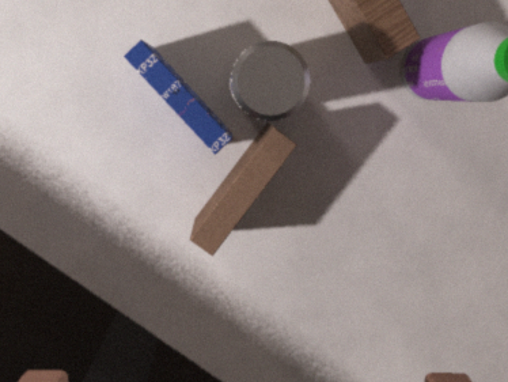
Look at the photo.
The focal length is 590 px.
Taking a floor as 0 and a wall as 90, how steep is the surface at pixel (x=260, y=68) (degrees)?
approximately 0 deg
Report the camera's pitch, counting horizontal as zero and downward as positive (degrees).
approximately 80 deg
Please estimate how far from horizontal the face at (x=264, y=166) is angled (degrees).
approximately 0 deg
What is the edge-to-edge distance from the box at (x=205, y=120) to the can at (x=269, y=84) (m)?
approximately 0.021 m
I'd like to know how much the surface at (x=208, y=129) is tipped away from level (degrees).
approximately 0 deg
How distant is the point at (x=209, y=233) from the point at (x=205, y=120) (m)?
approximately 0.087 m
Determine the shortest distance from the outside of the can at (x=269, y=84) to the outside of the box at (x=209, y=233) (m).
approximately 0.008 m
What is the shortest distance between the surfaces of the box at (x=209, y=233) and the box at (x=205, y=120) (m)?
approximately 0.020 m
